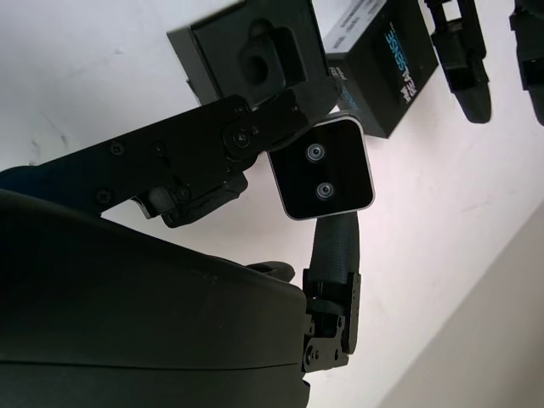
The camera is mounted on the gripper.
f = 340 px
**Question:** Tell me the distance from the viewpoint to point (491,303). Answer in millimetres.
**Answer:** around 745 millimetres

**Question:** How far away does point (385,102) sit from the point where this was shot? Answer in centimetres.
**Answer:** around 28.5 centimetres

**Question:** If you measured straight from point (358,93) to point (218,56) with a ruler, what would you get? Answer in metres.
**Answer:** around 0.126 metres

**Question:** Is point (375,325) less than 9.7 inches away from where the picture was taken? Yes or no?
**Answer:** no

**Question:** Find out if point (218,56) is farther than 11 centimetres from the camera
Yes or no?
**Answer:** yes

